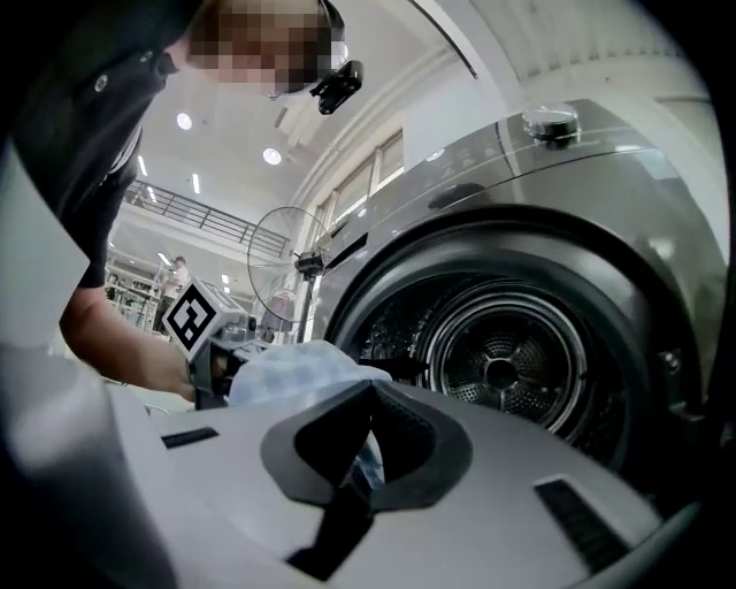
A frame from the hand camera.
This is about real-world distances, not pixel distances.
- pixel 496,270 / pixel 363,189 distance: 3.236 m
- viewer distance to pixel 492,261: 0.137 m
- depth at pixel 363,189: 2.782 m
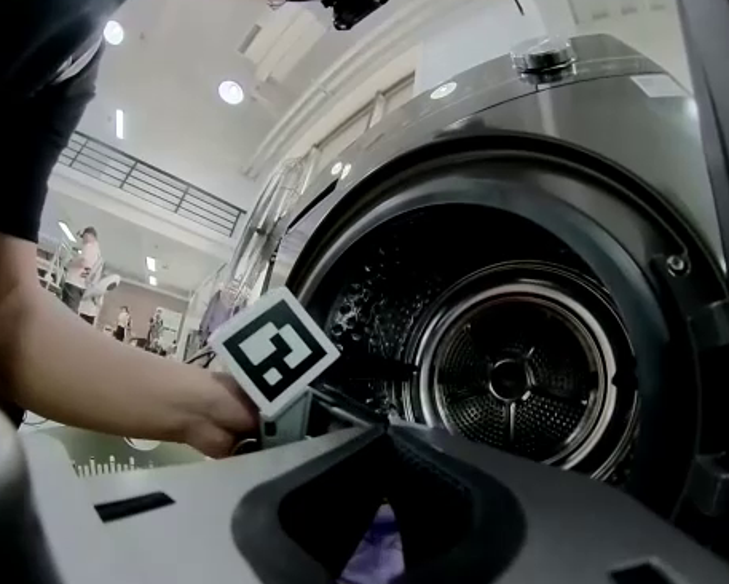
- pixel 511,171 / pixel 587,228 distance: 0.073 m
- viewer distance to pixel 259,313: 0.158 m
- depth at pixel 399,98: 2.704 m
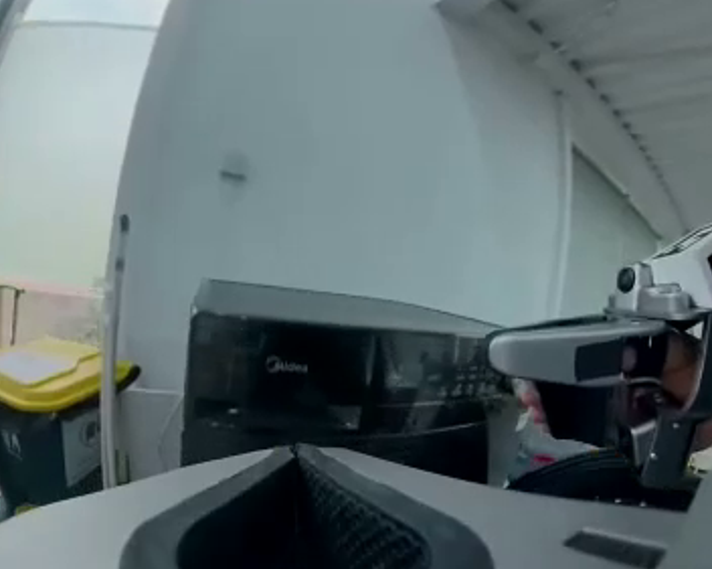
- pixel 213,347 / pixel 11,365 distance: 0.741 m
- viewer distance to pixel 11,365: 0.443 m
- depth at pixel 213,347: 0.269 m
